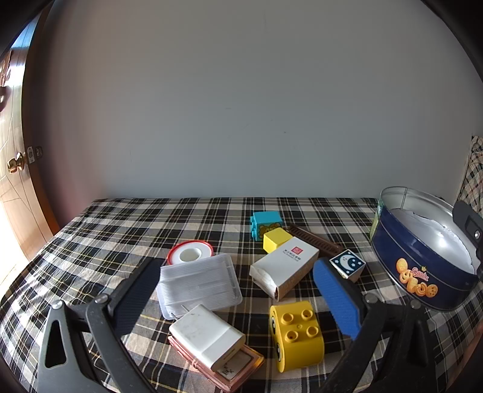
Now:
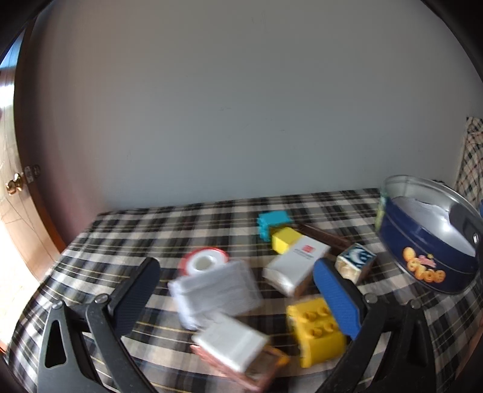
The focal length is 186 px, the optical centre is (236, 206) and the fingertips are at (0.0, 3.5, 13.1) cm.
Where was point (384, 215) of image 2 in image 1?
[379, 225]
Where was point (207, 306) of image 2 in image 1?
[188, 297]
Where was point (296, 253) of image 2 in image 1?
[285, 254]
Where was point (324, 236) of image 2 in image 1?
[315, 240]
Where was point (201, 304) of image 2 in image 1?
[181, 295]
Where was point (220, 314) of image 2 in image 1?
[199, 307]
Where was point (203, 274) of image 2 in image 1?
[187, 265]
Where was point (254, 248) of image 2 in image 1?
[244, 245]
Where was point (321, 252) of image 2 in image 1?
[311, 255]
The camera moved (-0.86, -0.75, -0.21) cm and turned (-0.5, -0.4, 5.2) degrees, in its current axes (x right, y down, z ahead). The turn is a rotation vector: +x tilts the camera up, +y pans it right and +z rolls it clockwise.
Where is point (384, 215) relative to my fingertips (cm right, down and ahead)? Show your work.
Match in image 1: (379, 225)
Lens distortion: too large to triangulate
Depth by eye ≈ 21.0 cm
Right of the camera ≈ 21.6 cm
Down from the camera ≈ 1.4 cm
Offset = (right, down, depth) - fingertips = (21.6, 1.4, 21.0) - (0.0, 3.5, 13.1) = (21.6, -2.1, 7.9) cm
Would closing now pinch that exact spot? no
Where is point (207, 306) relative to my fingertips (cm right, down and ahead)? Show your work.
Match in image 1: (188, 297)
Lens distortion: too large to triangulate
Depth by eye ≈ 16.1 cm
Right of the camera ≈ -2.8 cm
Down from the camera ≈ 9.8 cm
Offset = (right, down, depth) - fingertips = (-2.8, 9.8, 16.1) - (0.0, 3.5, 13.1) = (-2.8, 6.3, 3.0) cm
Would closing now pinch that exact spot? no
